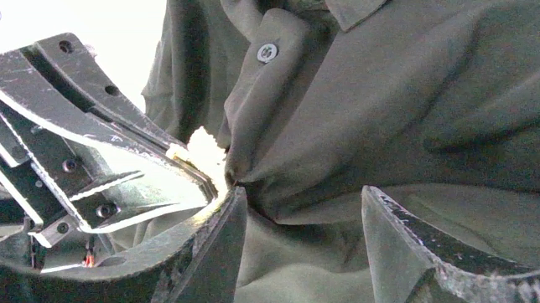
[request] Which direction, left or right, aligns the end effector with the clothing? Answer in JSON.
[reply] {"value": "right"}
[request] how far do the fingers have to go forward to get to the clothing
(Unit: centimetres) A rough figure will do. Answer in JSON.
[reply] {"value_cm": 7}
